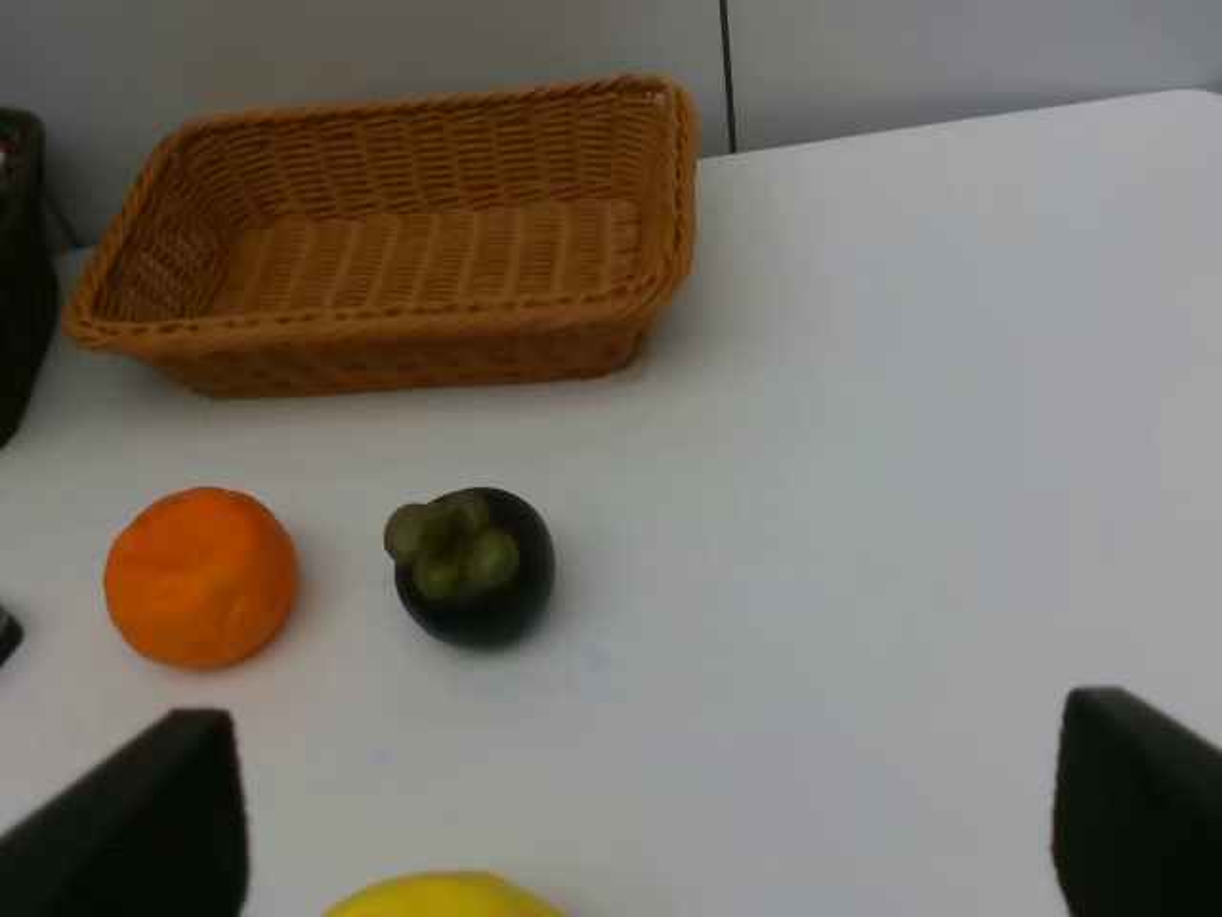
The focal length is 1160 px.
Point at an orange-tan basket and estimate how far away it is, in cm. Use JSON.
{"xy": [384, 239], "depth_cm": 66.7}
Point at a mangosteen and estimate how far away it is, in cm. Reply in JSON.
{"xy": [472, 564], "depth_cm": 42.1}
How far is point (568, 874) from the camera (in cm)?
39.1
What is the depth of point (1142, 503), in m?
0.463
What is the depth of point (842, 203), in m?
0.625
